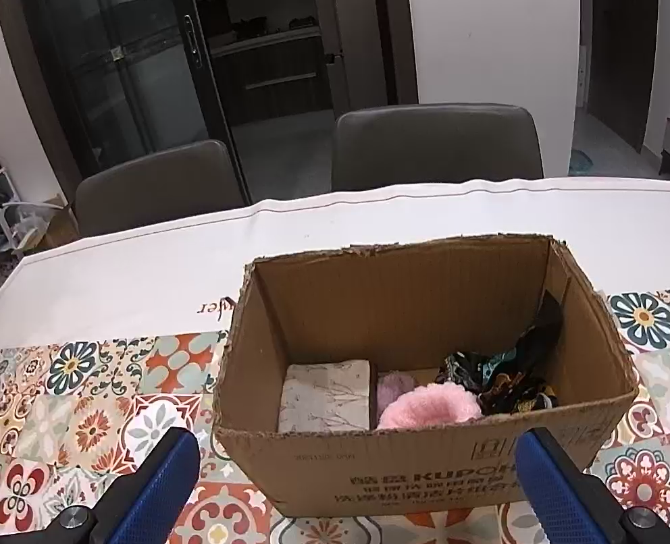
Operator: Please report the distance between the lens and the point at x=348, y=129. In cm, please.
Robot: I'd say 71.1 cm.
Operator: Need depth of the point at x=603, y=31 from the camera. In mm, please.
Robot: The camera is 2444 mm from the point at x=603, y=31.
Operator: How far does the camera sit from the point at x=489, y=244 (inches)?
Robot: About 11.5 in.
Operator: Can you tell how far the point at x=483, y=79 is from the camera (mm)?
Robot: Roughly 1279 mm from the viewpoint.
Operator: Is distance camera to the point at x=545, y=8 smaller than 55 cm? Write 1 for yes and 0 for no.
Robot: 0
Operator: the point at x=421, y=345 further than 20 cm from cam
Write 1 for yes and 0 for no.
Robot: 1
